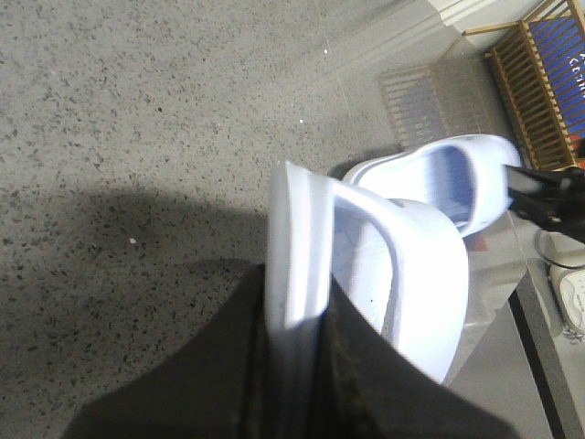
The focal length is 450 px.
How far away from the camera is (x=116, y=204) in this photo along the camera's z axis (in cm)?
22.0

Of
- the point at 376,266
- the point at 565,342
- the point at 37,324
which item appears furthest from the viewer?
the point at 565,342

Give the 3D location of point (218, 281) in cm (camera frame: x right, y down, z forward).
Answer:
(-4.3, 4.7, 25.7)

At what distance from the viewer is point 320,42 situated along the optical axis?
477mm

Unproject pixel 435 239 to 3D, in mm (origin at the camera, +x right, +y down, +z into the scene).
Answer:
(57, 16, 181)

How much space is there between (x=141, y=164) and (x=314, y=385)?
17.7 centimetres

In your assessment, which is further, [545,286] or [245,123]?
[545,286]

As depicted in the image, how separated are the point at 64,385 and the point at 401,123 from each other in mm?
527

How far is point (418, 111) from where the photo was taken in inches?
27.47

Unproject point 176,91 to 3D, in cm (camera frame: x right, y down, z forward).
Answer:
(-7.2, -6.7, 27.8)

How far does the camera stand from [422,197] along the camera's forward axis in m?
0.455

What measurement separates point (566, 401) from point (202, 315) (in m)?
0.971

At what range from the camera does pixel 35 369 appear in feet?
0.560

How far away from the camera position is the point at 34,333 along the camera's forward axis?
0.572 ft

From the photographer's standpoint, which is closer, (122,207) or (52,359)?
(52,359)

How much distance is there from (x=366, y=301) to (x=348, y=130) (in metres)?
0.289

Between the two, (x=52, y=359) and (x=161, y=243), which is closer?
(x=52, y=359)

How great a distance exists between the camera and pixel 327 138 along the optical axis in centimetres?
42.3

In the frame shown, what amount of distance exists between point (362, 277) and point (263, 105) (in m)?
0.192

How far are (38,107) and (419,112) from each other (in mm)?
589

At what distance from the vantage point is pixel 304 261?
10.5 cm

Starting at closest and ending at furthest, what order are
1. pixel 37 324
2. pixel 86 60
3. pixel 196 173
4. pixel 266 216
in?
pixel 37 324 → pixel 86 60 → pixel 196 173 → pixel 266 216

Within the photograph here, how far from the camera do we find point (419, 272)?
0.162 m
